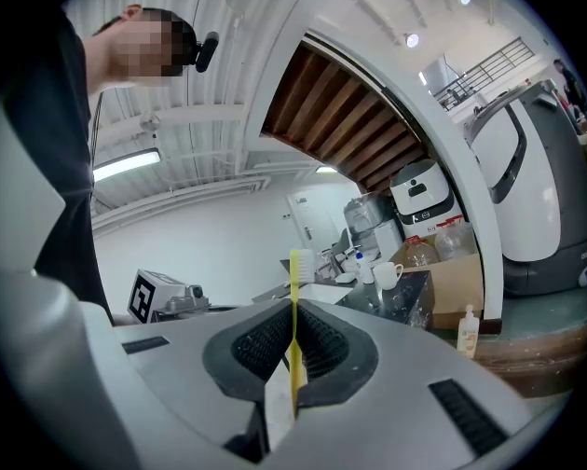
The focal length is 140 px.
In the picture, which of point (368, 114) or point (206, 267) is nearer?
point (368, 114)

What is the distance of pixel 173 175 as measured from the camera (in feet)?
6.121

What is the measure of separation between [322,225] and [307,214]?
497 mm

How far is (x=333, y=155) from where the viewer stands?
2.070 metres

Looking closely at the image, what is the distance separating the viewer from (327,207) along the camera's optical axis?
12.620ft

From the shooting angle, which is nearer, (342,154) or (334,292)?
(334,292)

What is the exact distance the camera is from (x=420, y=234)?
3.307ft

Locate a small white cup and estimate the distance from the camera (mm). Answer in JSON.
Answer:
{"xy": [388, 272], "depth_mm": 434}

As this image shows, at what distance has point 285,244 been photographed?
304.9 centimetres

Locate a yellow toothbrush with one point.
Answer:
(294, 272)

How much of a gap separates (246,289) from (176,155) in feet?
8.110

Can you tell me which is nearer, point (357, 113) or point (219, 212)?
point (357, 113)

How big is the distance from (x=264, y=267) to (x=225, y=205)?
4.908ft

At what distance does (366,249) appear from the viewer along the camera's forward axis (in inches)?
68.26

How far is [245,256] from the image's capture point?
2.643 metres

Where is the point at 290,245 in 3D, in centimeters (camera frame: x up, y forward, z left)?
(-23.7, 309.2, 7.2)

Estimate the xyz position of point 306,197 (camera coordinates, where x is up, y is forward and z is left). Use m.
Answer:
(0.997, 3.622, -0.332)

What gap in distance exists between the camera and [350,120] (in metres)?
1.406

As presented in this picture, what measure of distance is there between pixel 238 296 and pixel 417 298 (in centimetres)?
267.8
